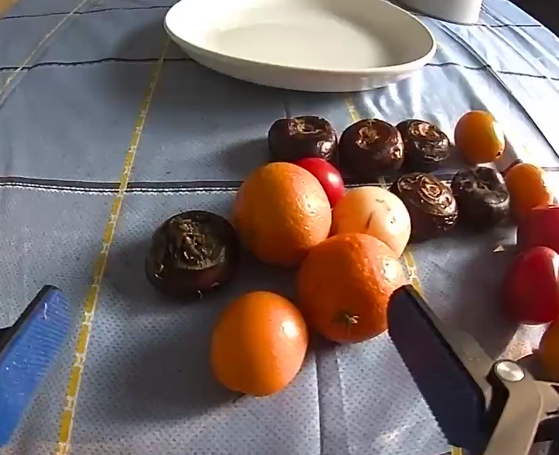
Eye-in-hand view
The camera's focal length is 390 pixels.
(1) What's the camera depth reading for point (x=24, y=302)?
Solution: Its depth is about 6.3 inches.
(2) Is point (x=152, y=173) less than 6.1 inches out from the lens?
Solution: no
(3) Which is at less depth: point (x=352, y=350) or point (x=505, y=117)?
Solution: I'd say point (x=352, y=350).
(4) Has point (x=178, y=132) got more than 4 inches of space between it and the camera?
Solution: yes
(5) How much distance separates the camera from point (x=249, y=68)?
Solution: It's about 9.7 inches away.
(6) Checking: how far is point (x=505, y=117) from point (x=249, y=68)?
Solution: Approximately 9.4 inches.
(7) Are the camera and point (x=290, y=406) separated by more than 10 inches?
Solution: no
